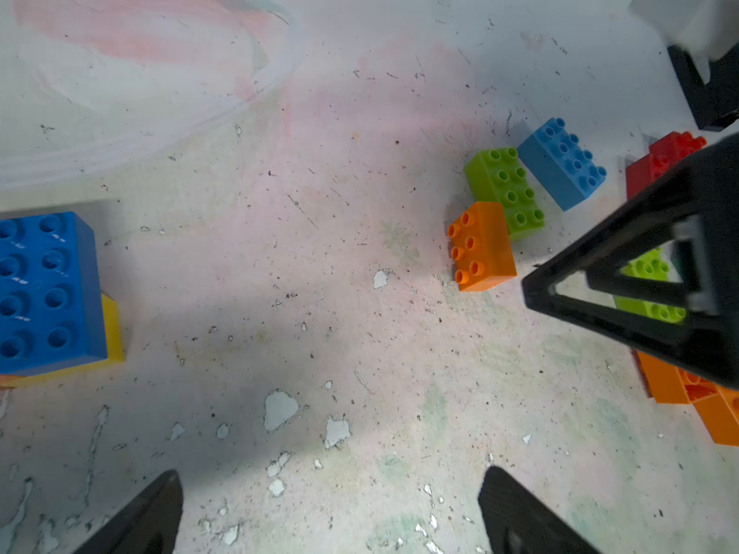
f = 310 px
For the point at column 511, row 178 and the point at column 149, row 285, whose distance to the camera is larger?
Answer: The point at column 511, row 178
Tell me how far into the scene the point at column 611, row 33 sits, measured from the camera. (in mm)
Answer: 370 mm
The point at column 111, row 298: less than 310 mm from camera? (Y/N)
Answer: Y
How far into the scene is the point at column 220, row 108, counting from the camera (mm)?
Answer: 207 mm
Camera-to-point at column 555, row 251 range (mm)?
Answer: 263 mm
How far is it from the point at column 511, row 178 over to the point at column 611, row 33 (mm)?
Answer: 259 mm
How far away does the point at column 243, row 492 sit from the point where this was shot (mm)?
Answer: 150 mm
